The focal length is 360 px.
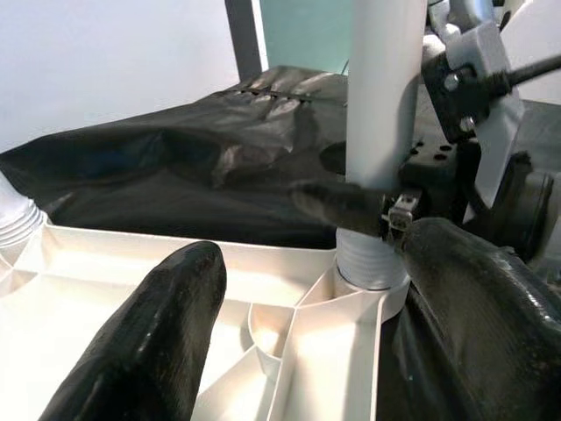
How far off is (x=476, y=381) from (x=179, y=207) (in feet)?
0.910

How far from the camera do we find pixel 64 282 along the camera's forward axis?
0.234 metres

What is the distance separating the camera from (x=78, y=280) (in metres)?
0.231

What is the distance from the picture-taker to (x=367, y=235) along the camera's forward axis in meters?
0.193

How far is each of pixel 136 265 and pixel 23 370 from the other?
0.281 feet

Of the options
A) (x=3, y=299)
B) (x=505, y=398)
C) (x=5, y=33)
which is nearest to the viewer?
(x=505, y=398)

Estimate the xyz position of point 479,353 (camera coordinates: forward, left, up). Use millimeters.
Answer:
(68, -38, -27)

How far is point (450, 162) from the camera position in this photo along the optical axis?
16.9 cm

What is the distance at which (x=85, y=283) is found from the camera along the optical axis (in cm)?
23.1

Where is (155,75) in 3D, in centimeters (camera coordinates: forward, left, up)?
(55.6, 20.0, 21.3)

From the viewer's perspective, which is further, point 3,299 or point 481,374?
point 3,299

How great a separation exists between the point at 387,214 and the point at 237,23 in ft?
1.972

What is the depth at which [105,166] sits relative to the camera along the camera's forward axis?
0.369 meters

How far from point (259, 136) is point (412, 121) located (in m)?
0.248

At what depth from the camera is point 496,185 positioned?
15.5 cm

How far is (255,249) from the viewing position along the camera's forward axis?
24.7cm

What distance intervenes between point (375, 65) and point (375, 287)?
12.4cm

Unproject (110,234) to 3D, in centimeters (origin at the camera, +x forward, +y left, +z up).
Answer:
(24.3, 11.8, -1.6)

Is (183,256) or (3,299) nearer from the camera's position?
(183,256)

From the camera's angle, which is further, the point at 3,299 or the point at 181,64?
the point at 181,64

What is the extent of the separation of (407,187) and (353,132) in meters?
0.042

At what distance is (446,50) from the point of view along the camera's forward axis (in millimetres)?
156

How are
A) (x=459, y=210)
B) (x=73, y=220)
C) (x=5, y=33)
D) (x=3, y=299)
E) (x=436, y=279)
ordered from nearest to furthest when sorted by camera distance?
1. (x=436, y=279)
2. (x=459, y=210)
3. (x=3, y=299)
4. (x=73, y=220)
5. (x=5, y=33)
